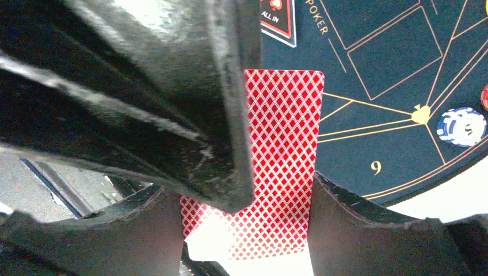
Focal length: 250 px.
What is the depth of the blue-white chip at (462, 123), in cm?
26.9
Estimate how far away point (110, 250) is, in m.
0.032
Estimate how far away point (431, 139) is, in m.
0.286
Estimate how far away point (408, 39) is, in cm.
26.2
